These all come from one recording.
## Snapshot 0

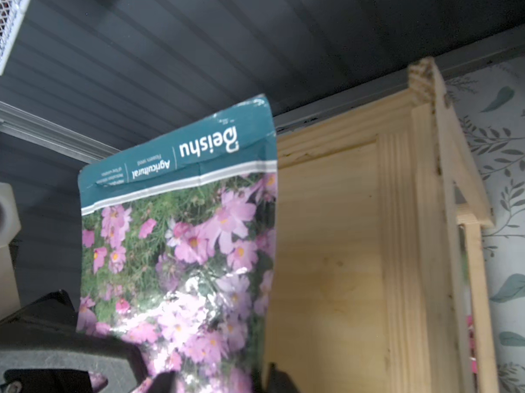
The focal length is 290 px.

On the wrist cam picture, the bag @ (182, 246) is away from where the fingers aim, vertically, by 0.027m up.
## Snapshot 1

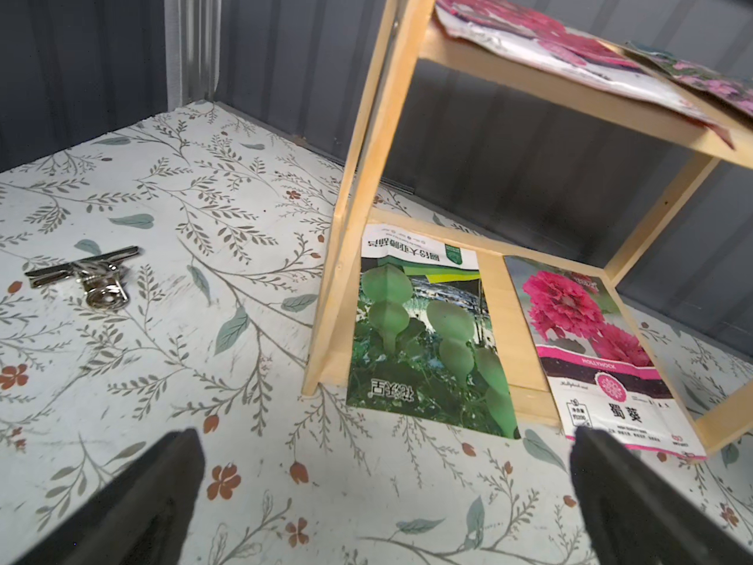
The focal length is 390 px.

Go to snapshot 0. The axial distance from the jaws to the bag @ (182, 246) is 0.038m.
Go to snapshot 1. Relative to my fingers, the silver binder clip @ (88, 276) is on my left.
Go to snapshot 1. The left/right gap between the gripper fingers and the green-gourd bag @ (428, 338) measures 0.034m right.
